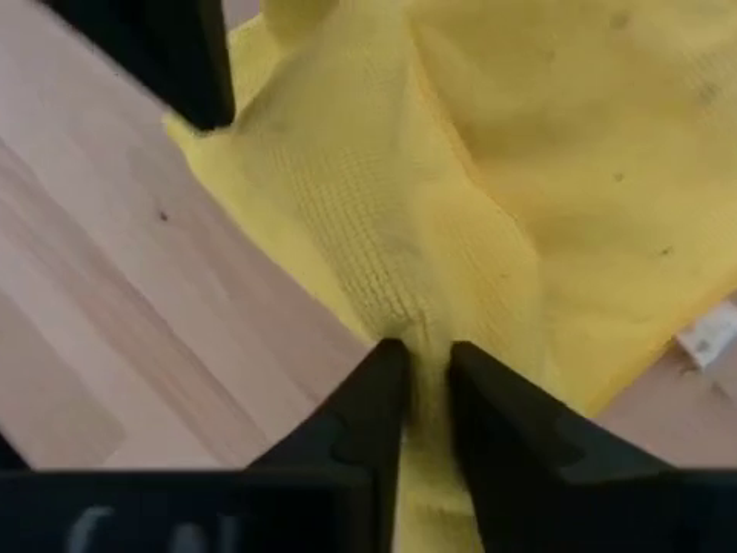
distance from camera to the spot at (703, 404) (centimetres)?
17.2
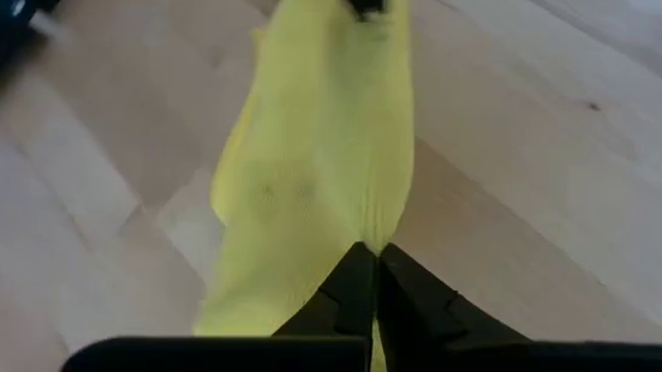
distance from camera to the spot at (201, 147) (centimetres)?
24.8
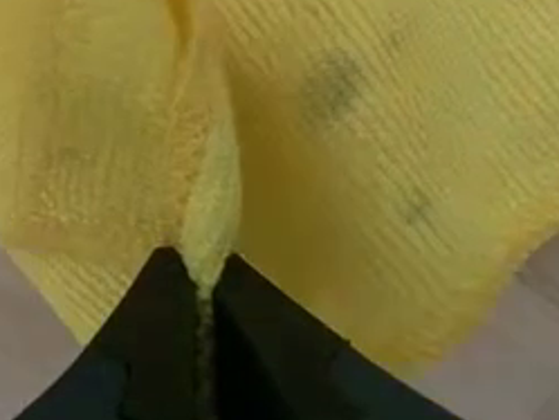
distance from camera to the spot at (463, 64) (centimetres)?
12.8
